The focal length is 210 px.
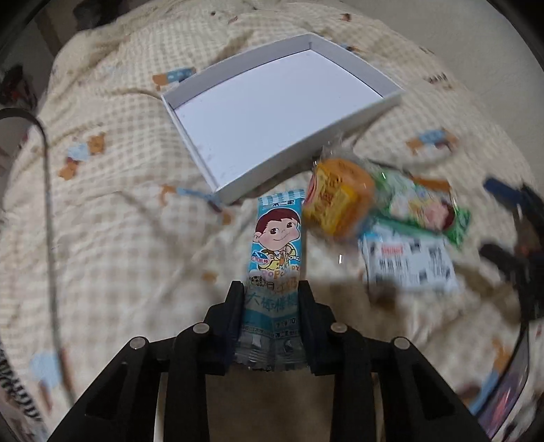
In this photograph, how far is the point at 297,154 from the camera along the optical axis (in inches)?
7.88

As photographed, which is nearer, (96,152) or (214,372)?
(214,372)

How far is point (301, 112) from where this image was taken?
24.9 cm

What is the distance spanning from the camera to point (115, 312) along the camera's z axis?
0.284ft

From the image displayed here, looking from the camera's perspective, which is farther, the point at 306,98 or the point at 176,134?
the point at 306,98

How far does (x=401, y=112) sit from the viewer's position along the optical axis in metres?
0.224

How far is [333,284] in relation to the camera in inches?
5.50

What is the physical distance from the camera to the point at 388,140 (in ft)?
0.725

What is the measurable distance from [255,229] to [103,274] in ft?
0.377

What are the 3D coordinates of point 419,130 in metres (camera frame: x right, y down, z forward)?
(0.189, -0.120, 0.209)

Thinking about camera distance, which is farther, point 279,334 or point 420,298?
point 420,298

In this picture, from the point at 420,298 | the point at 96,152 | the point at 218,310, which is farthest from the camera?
the point at 96,152

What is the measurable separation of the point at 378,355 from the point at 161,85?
368 millimetres

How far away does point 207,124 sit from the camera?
252mm

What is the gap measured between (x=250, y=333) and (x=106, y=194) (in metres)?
0.173

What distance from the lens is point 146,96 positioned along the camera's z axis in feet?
0.762

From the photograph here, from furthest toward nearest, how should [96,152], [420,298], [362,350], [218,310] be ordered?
[96,152]
[420,298]
[218,310]
[362,350]

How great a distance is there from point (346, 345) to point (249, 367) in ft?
0.181

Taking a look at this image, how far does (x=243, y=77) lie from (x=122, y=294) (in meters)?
0.320

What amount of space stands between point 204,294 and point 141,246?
0.053 m

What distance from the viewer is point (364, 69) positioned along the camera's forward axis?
9.69 inches

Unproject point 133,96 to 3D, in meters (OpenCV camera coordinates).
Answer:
(-0.199, -0.187, 0.225)

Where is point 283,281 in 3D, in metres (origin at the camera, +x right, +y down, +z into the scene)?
(0.007, 0.037, 0.126)
